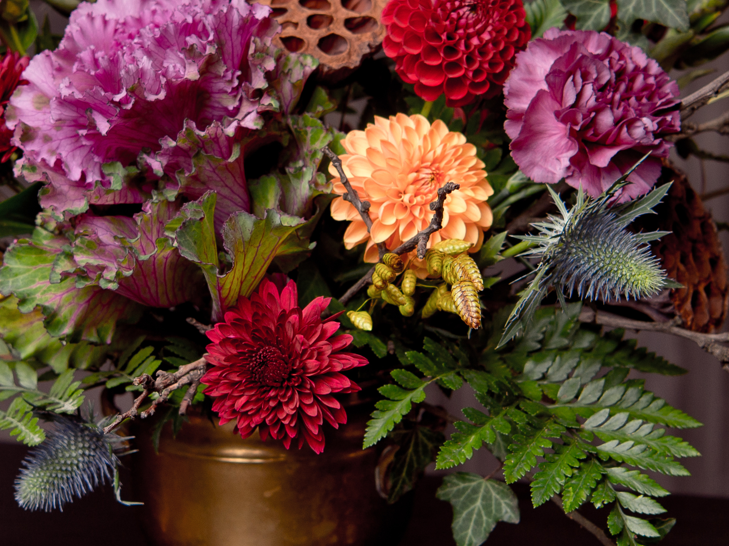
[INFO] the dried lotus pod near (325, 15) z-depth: 32 in
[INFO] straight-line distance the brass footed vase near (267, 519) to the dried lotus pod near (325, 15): 8 in
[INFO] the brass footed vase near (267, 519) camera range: 34 in
